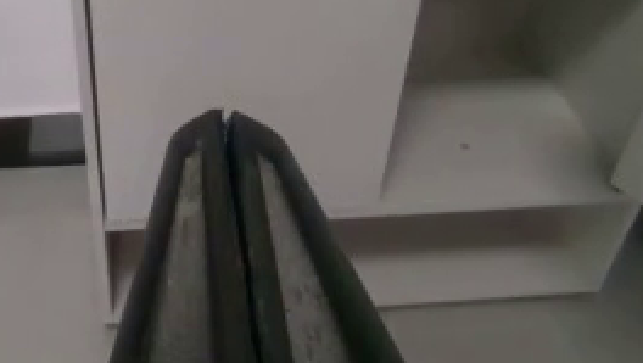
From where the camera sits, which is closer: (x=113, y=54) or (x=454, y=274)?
(x=113, y=54)

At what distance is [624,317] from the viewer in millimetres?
931

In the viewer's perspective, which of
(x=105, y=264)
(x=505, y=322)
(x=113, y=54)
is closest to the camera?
(x=113, y=54)

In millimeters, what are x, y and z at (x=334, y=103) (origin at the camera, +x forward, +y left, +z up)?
(683, -8, 65)

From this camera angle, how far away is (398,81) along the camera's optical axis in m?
0.684

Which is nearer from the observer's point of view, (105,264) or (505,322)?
(105,264)

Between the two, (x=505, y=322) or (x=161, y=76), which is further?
(x=505, y=322)

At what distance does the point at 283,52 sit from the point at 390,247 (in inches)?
13.55

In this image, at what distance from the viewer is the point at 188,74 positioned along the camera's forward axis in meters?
0.627

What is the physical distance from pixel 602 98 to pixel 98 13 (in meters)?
0.534

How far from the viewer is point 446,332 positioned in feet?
2.881

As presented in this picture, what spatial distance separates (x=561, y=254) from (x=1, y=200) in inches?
25.43

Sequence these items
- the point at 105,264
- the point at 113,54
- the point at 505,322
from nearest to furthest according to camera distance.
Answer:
the point at 113,54, the point at 105,264, the point at 505,322

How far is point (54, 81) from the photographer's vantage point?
2.999 ft

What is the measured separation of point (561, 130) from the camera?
899mm

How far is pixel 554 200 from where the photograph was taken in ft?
2.704

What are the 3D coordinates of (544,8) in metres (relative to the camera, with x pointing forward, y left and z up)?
(0.960, -0.242, 0.195)

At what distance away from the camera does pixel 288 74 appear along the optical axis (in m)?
0.651

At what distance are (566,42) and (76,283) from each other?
59.1cm

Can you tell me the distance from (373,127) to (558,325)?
1.132ft

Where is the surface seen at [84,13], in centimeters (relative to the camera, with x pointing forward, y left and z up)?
(56.6, 17.5, 12.4)

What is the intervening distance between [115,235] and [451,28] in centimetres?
47.6

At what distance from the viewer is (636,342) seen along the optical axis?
90.8cm
